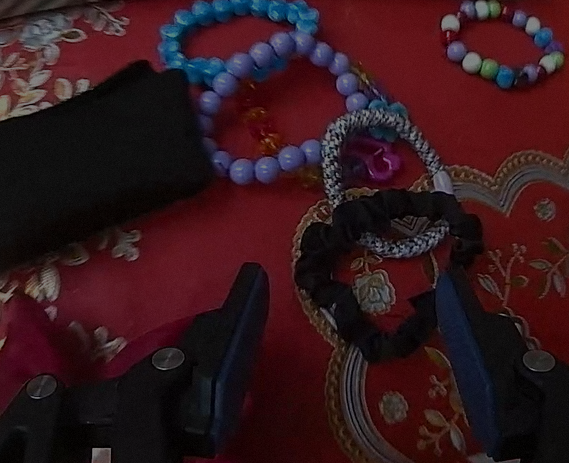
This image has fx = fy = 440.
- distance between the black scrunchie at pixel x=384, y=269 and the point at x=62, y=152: 0.12 m
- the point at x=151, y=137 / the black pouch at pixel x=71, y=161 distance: 0.03 m
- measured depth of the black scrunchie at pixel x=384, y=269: 0.16 m
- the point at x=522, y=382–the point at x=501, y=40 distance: 0.20 m
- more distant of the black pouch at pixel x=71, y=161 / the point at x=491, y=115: the point at x=491, y=115
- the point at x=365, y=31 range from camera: 0.19 m
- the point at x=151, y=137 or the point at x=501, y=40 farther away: the point at x=501, y=40
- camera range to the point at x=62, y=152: 0.13 m
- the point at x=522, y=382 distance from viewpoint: 0.07 m
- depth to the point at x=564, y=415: 0.06 m
